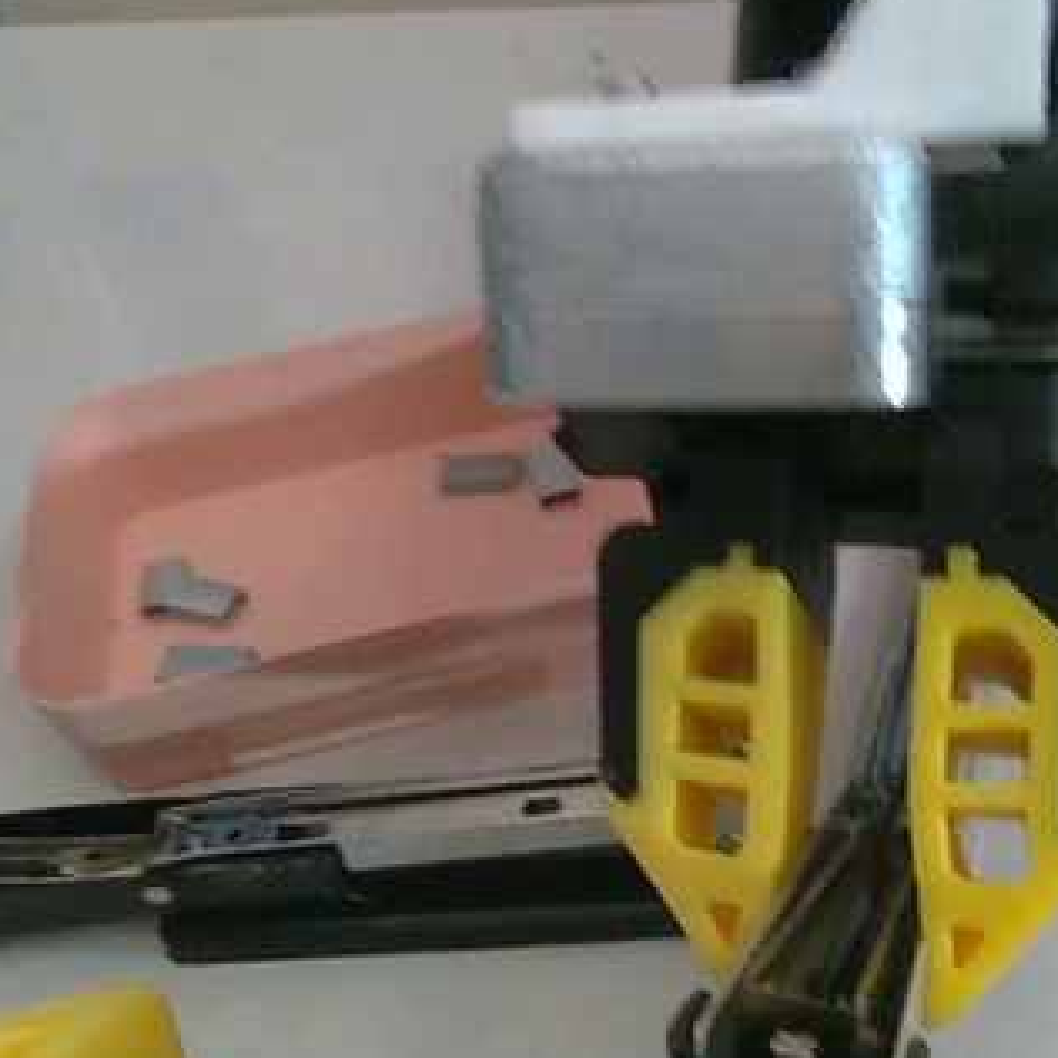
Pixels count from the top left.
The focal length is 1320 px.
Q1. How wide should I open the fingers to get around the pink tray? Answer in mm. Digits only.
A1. 149

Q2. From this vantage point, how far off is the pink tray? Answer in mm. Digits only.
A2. 319

